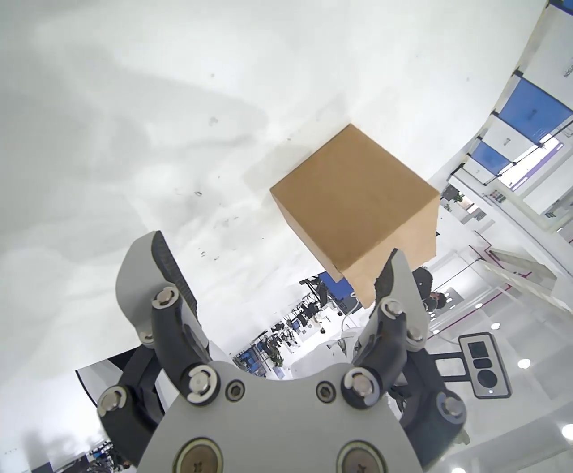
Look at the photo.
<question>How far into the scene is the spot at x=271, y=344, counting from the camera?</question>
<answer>552.3 centimetres</answer>
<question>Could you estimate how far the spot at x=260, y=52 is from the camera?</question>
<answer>8.1 centimetres</answer>
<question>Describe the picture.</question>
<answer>A gripper with two open fingers faces a plain brown box on a white surface, with a bright, busy indoor space in the background.</answer>
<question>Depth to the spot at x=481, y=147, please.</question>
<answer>447.8 centimetres</answer>
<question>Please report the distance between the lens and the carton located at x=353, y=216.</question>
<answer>13.8 centimetres</answer>
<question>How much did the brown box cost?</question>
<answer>Can't tell from the photo.</answer>
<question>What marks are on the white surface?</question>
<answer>It has small dark specks and scuffs scattered across it.</answer>
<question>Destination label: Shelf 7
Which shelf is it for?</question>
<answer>Shelf 7.</answer>
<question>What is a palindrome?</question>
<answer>It is a word or phrase that reads the same forwards and backwards.</answer>
